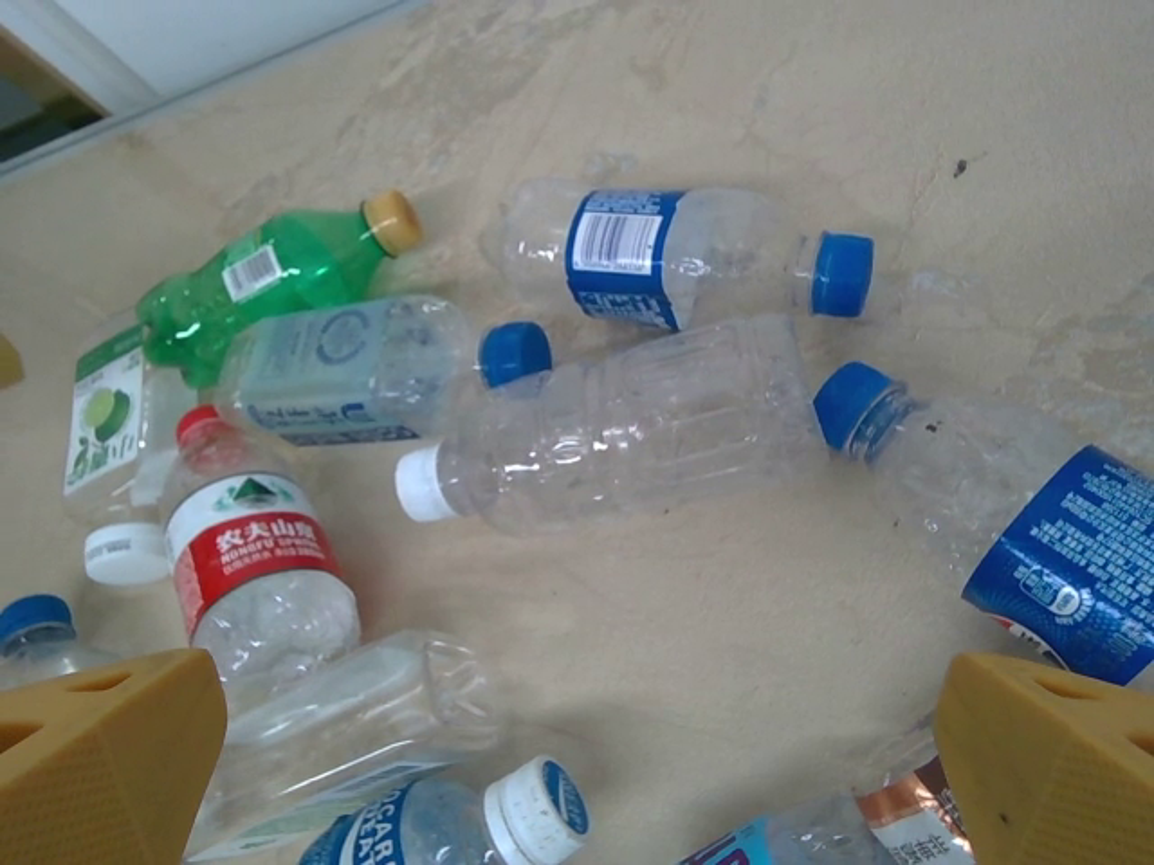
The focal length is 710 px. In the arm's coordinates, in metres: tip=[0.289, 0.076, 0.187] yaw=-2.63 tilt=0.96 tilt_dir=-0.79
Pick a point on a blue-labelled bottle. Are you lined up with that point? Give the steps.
Blue-labelled bottle: pixel (1035, 518)
Where the gripper would land if lowered vertically: (769, 733)
Offset right in the image ~ 0.082 m
Offset up in the image ~ 0.049 m
Image right, in the arm's axes = (cos(yaw), sin(yaw)) = (cos(-2.63), sin(-2.63)) = (-0.872, -0.490)
Image up, in the arm's axes = (-sin(yaw), cos(yaw)) = (0.490, -0.872)
Move = offset right * image right + offset up * image up = 0.082 * (-0.872, -0.490) + 0.049 * (0.490, -0.872) = (-0.047, -0.083) m
Target = tip + move = (0.289, 0.076) + (-0.047, -0.083) = (0.242, -0.007) m
Length of the move = sqrt((-0.047)**2 + (-0.083)**2) = 0.095 m
Lined up (within 0.02 m)? 0.095 >= 0.02, so no
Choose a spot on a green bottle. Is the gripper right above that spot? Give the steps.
Green bottle: pixel (311, 260)
Where the gripper would land if lowered vertically: (769, 733)
Offset right in the image ~ -0.191 m
Offset up in the image ~ 0.218 m
Image right, in the arm's axes = (cos(yaw), sin(yaw)) = (cos(-2.63), sin(-2.63)) = (-0.872, -0.490)
Image up, in the arm's axes = (-sin(yaw), cos(yaw)) = (0.490, -0.872)
Move = offset right * image right + offset up * image up = -0.191 * (-0.872, -0.490) + 0.218 * (0.490, -0.872) = (0.273, -0.097) m
Target = tip + move = (0.289, 0.076) + (0.273, -0.097) = (0.562, -0.021) m
Length of the move = sqrt(0.273**2 + (-0.097)**2) = 0.290 m
Lined up (within 0.02 m)? 0.290 >= 0.02, so no
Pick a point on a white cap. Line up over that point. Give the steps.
White cap: pixel (127, 554)
Where the gripper would land if lowered vertically: (769, 733)
Offset right in the image ~ -0.296 m
Offset up in the image ~ 0.085 m
Image right, in the arm's axes = (cos(yaw), sin(yaw)) = (cos(-2.63), sin(-2.63)) = (-0.872, -0.490)
Image up, in the arm's axes = (-sin(yaw), cos(yaw)) = (0.490, -0.872)
Move = offset right * image right + offset up * image up = -0.296 * (-0.872, -0.490) + 0.085 * (0.490, -0.872) = (0.300, 0.071) m
Target = tip + move = (0.289, 0.076) + (0.300, 0.071) = (0.589, 0.147) m
Length of the move = sqrt(0.300**2 + 0.071**2) = 0.308 m
Lined up to begin with (within 0.02 m)? 0.308 >= 0.02, so no
